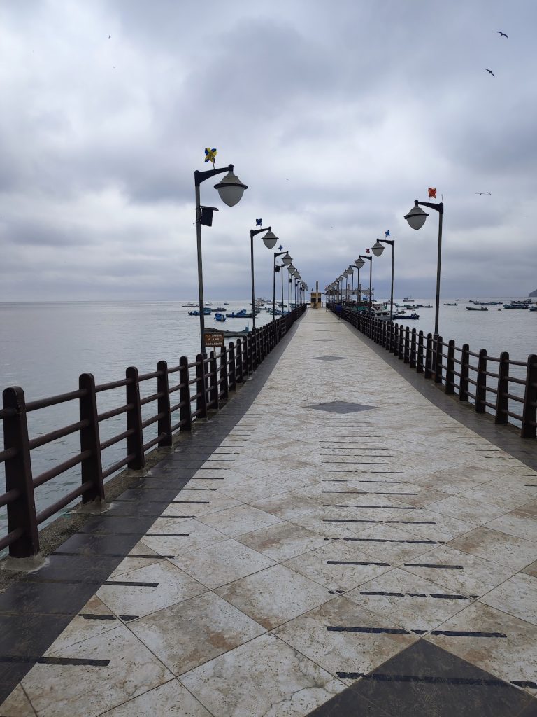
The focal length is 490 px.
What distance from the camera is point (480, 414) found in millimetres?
9953

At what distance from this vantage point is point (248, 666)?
2.87 meters

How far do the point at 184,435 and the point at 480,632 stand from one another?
19.7ft

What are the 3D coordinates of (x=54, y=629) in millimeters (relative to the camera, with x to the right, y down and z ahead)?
(-1399, 1770, 3232)

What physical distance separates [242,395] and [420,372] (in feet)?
22.0

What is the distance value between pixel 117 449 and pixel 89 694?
13.5 metres

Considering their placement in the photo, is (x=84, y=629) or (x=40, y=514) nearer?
(x=84, y=629)

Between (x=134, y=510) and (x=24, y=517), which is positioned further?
(x=134, y=510)

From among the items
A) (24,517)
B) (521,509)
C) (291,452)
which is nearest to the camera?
(24,517)

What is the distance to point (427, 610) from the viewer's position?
134 inches

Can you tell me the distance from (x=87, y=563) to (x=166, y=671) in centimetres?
155

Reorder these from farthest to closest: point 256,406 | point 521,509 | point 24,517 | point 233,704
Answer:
point 256,406
point 521,509
point 24,517
point 233,704

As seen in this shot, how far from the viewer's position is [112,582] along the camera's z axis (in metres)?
3.79

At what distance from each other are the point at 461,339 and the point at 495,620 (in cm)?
7339

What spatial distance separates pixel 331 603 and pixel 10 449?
2.73 metres

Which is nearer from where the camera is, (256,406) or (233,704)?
(233,704)

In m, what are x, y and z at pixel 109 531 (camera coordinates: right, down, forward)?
(-1.52, 1.64, 4.70)

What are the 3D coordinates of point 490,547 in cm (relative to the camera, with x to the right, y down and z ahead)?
(193, 164, 429)

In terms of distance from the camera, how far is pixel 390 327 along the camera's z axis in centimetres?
2248

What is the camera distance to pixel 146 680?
2775 mm

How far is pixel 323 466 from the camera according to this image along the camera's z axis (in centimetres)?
660

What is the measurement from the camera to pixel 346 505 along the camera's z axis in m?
5.24

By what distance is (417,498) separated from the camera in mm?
5441
